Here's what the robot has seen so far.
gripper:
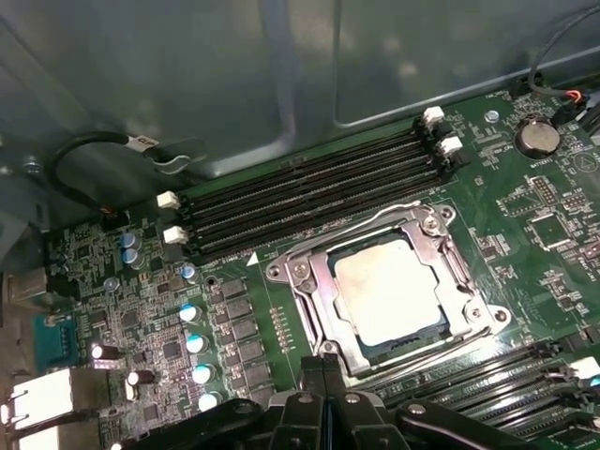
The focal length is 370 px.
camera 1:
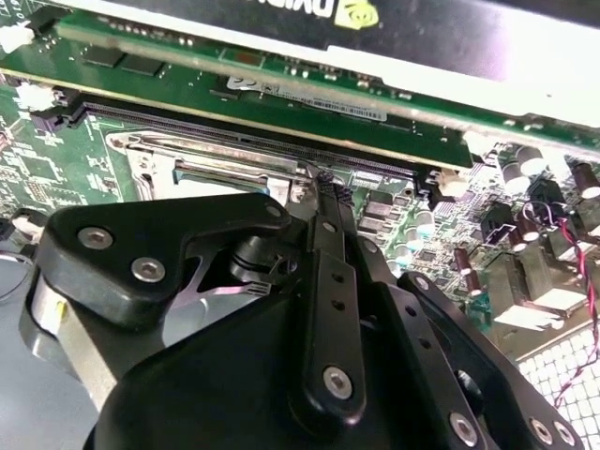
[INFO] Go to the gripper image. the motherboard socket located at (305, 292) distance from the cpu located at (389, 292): 0.040 metres
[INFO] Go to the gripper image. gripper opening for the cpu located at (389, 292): 0.049 metres
